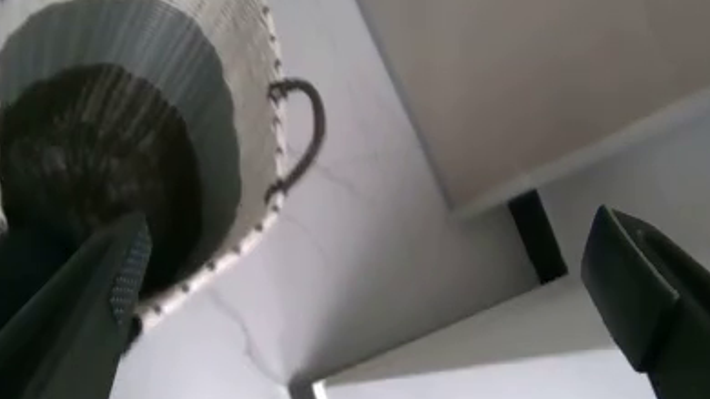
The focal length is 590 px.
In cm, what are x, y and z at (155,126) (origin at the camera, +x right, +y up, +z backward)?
(-33.8, 12.3, -98.9)

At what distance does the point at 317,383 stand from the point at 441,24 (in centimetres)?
82.3

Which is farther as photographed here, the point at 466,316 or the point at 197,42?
the point at 466,316

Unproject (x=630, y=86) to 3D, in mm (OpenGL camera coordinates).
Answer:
(510, 208, -1138)

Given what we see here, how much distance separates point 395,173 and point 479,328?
1.493ft

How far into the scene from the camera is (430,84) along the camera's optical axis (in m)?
1.410

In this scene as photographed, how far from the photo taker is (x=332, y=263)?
1.214m

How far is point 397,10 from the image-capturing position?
1415 millimetres

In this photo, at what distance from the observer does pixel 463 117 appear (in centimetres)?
137.3

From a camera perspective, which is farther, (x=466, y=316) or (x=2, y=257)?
(x=466, y=316)

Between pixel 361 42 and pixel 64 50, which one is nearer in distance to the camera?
pixel 64 50

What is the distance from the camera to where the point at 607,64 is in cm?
115.4

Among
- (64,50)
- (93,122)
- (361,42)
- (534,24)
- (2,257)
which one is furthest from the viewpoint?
(361,42)

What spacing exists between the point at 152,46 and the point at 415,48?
685 mm

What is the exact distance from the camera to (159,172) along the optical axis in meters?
1.005

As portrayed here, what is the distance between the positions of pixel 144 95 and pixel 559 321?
2.406ft

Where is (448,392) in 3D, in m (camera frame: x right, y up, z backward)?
(0.122, -0.252, -0.765)

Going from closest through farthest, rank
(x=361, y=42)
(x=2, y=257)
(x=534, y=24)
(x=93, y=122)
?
(x=2, y=257) < (x=93, y=122) < (x=534, y=24) < (x=361, y=42)

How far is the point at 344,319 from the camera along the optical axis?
119.3 centimetres

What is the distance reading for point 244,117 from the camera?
2.649 ft

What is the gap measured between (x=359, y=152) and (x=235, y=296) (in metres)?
0.451

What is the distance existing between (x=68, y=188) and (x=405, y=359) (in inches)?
24.86

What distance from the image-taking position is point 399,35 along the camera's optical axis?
1.428 m
